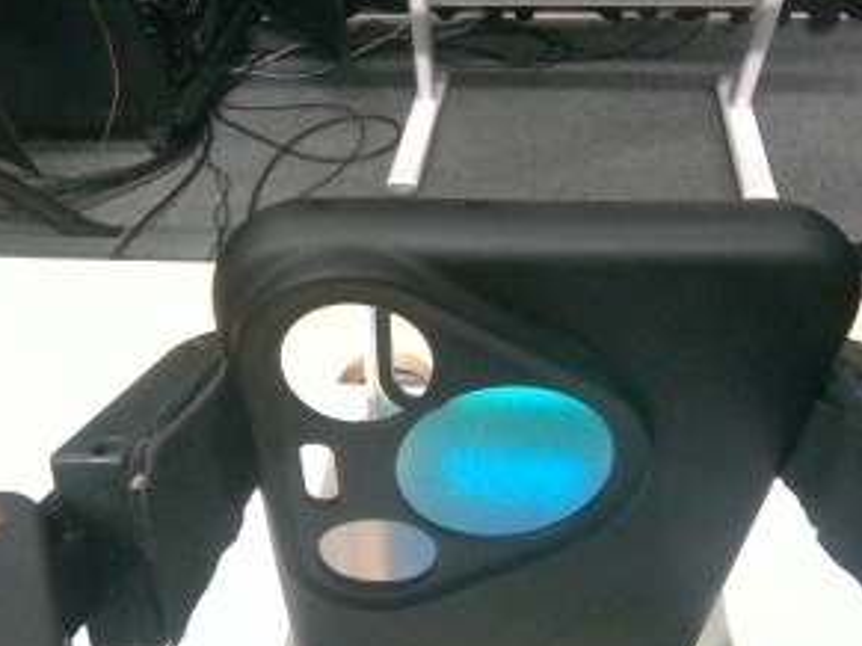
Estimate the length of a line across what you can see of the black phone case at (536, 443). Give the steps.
Physical size ~ 7.1 cm
Opposite edges: (256, 443), (795, 443)
Size in the image = 795 - 256 = 539 px
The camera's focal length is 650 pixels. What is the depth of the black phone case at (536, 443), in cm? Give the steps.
Depth = focal length * physical size / size in the image = 650 * 7.1 / 539 = 8.6 cm
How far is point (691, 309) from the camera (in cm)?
7.4
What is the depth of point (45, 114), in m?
1.377
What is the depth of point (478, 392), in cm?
7.9
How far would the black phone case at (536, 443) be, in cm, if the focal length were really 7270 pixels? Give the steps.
Depth = focal length * physical size / size in the image = 7270 * 7.1 / 539 = 95.8 cm
